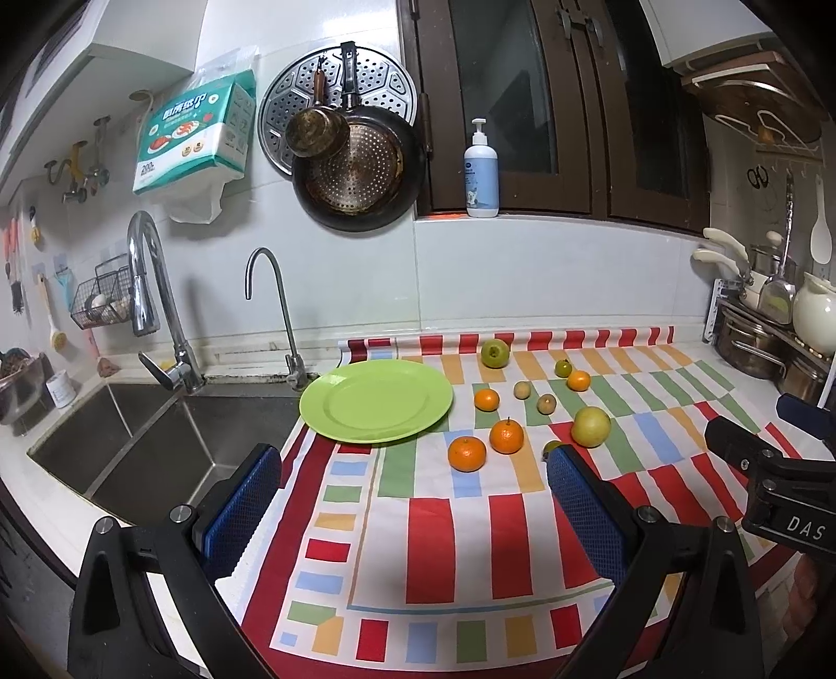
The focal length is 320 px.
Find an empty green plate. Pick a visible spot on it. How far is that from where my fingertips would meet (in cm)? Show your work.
Where the fingertips would meet: at (413, 438), depth ≈ 13.1 cm
Empty green plate: at (375, 401), depth ≈ 46.2 cm
Ahead = object depth - fingertip depth = 46.2 - 13.1 = 33.1 cm
Right of the fingertips ≈ -5.6 cm
Down from the fingertips ≈ 3.2 cm
Total distance = √(ahead² + right² + down²) = √(33.1² + (-5.6)² + 3.2²) = 33.7 cm
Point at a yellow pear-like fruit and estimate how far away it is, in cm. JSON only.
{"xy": [591, 425], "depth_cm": 32.6}
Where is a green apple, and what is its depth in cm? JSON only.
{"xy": [495, 354], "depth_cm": 52.2}
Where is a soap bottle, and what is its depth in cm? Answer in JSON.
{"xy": [480, 172], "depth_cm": 47.8}
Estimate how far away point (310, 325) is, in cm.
61.1
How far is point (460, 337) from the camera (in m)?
0.580
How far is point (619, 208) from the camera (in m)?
0.533
